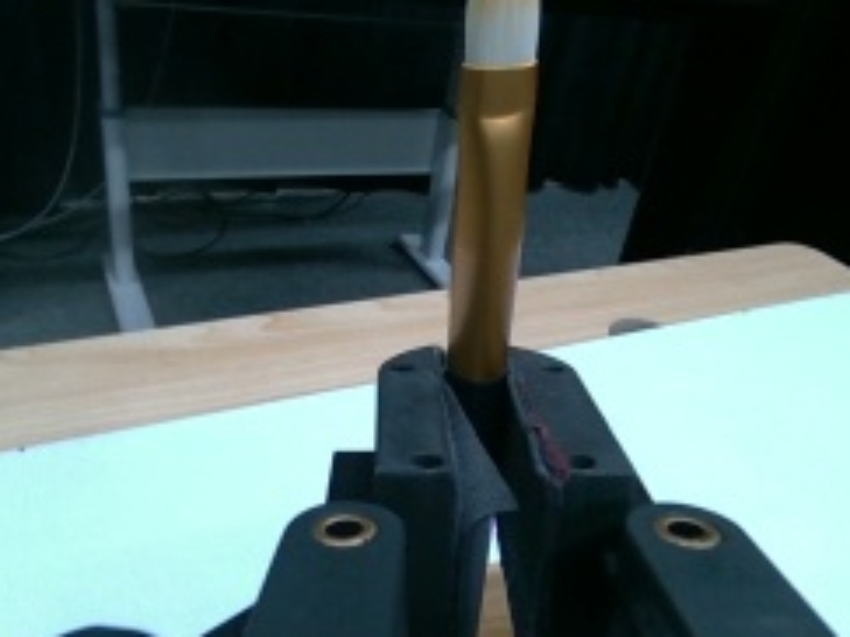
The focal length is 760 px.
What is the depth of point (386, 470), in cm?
7.9
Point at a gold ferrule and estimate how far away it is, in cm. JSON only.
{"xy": [494, 99], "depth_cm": 8.8}
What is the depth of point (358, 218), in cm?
217.6
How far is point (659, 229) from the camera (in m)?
1.51
